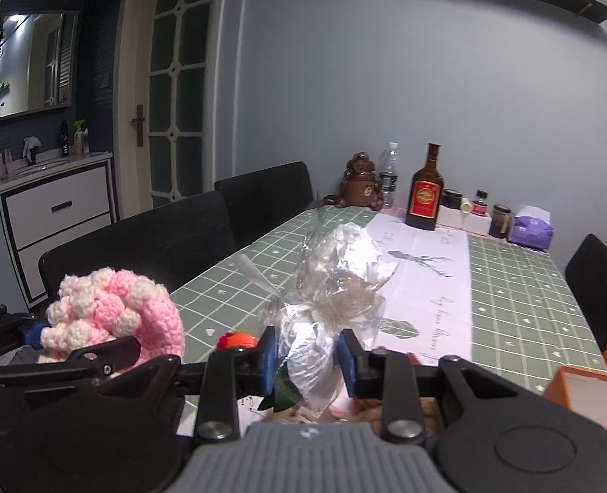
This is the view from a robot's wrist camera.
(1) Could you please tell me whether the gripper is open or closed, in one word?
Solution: Open
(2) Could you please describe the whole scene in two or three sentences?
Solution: A dark gripper reaches over a table with a green grid-patterned cover and a white runner, with a shiny, crumpled silvery wrapping in front of it. Bottles, jars and other small items stand at the far end of the table, and black chairs are placed around it. A pink and white fluffy item is at the left, with a door, a mirror and a white cabinet behind.
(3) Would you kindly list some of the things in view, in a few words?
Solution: Table, chairs, bottles, jars, door, mirror, gripper
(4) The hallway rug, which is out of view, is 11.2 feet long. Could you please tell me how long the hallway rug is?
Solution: 11.2 feet
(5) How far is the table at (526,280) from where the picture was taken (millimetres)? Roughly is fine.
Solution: 649 mm
